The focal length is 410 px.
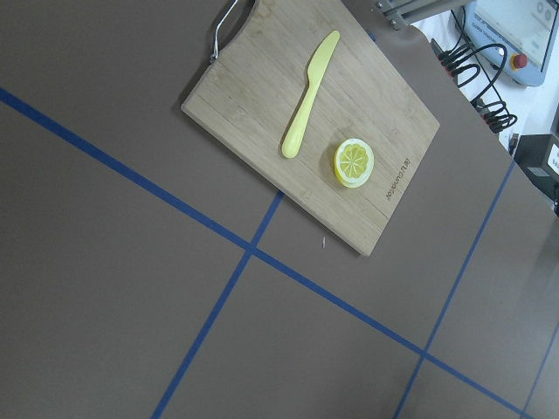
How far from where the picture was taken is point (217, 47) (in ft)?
1.50

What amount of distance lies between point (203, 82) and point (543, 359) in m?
0.95

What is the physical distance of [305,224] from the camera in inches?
21.41

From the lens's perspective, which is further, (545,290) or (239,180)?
(545,290)

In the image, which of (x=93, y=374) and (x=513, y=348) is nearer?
(x=93, y=374)

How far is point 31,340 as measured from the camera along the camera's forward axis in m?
0.40

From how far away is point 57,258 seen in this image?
15.71 inches

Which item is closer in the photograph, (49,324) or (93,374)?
(49,324)

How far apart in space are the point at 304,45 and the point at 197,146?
0.18 meters

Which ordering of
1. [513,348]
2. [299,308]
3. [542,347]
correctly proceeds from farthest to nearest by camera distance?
[542,347] > [513,348] > [299,308]

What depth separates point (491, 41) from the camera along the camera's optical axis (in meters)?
0.81

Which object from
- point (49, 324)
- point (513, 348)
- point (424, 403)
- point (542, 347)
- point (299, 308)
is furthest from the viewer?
point (542, 347)

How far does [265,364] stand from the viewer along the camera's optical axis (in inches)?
21.06

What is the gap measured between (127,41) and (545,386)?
1087 mm

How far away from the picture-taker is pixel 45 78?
1.240 feet

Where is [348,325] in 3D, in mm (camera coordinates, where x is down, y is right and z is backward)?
(168, 102, -602)

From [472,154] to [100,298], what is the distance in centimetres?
62.3

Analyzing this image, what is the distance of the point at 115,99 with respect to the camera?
41.0cm

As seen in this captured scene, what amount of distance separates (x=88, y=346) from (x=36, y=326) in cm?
5.5

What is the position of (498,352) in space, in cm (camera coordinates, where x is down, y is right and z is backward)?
(28.2, 43.8, -81.2)

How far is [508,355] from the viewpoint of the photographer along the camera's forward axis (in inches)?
32.86

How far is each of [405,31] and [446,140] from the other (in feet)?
0.62

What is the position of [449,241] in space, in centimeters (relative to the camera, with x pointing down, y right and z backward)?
(5.1, 29.1, -69.8)
